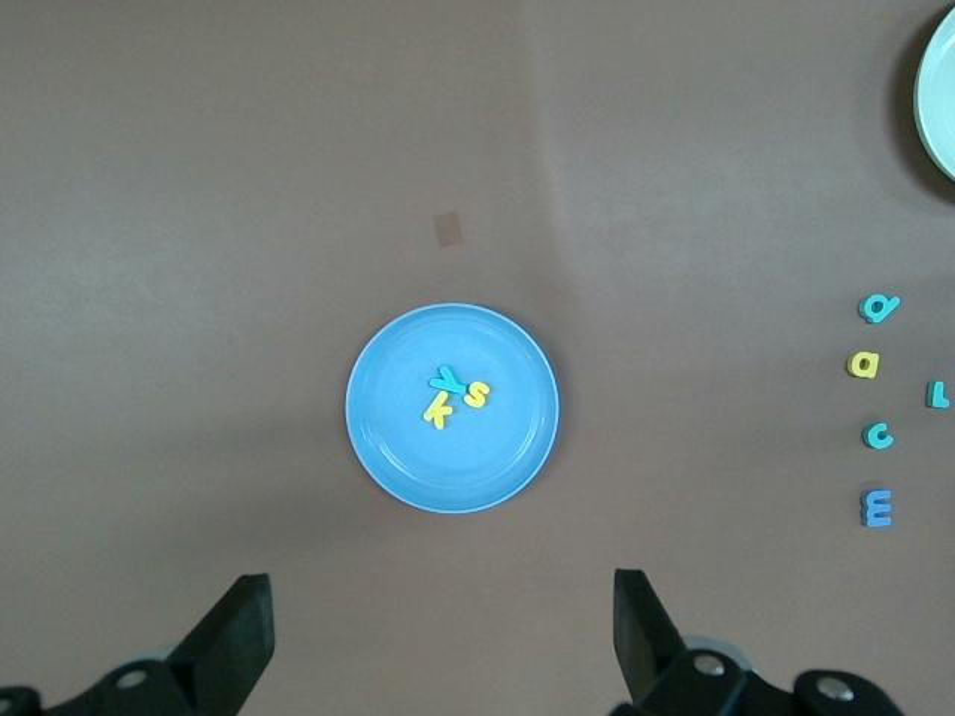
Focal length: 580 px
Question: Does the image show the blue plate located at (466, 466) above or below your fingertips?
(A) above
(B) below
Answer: A

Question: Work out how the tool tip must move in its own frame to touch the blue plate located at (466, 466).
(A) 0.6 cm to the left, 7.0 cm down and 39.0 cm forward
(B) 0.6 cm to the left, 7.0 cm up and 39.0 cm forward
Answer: A

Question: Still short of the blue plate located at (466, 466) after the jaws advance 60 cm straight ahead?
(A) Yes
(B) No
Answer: B

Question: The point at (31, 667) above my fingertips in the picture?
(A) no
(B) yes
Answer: A

